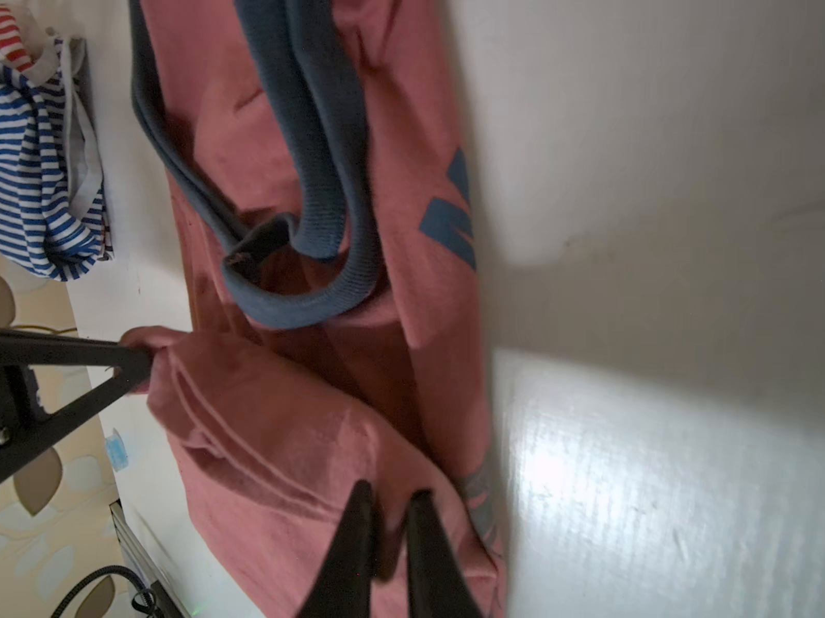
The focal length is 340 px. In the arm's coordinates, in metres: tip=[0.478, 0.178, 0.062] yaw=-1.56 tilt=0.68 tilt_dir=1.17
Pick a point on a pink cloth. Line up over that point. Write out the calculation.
Pink cloth: at (326, 430)
Spot straight below the gripper: (433, 444)
Offset right in the picture: about -0.034 m
Offset up in the picture: about 0.001 m
Picture right, in the arm's axes = (cos(yaw), sin(yaw)) = (cos(-1.56), sin(-1.56)) = (0.011, -1.000)
Picture up, in the arm's axes = (-sin(yaw), cos(yaw)) = (1.000, 0.011)
Move = offset right * picture right + offset up * picture up = -0.034 * (0.011, -1.000) + 0.001 * (1.000, 0.011) = (0.001, 0.034) m
Target = tip + move = (0.478, 0.178) + (0.001, 0.034) = (0.479, 0.212) m
Distance to move = sqrt(0.001^2 + 0.034^2) = 0.034 m
Lined up before the move (within 0.02 m)? 0.034 >= 0.02, so no
